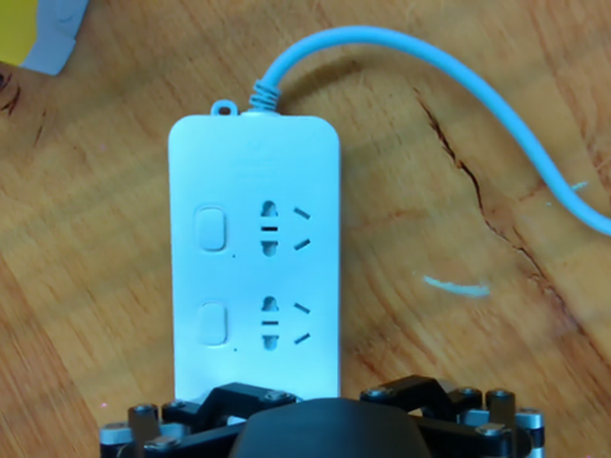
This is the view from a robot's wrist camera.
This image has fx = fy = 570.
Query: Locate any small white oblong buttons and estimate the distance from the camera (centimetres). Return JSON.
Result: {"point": [213, 232], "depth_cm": 25}
